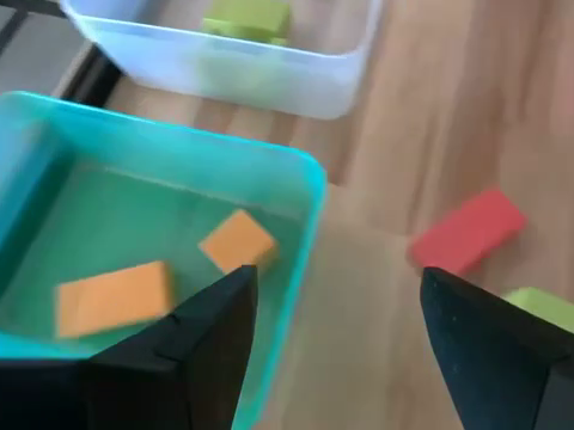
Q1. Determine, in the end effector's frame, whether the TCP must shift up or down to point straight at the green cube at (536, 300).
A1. The gripper should go down.

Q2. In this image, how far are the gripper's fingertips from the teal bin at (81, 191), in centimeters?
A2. That's about 22.1 centimeters.

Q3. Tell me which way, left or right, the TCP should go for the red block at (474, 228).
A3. Right, as far as I can tell.

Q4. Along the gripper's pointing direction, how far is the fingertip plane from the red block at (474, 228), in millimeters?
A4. I'd say 105 millimeters.

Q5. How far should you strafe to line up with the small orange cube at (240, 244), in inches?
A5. From here, 1.9 inches left.

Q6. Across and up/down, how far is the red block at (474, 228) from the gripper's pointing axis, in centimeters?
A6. Go 8.0 centimeters right and 2.4 centimeters down.

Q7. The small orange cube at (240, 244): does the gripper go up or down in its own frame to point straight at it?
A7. Move the gripper down.

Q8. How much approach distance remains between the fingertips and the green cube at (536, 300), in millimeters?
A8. 65 millimeters.

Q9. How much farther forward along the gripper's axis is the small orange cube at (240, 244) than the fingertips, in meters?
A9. Estimated 0.093 meters.

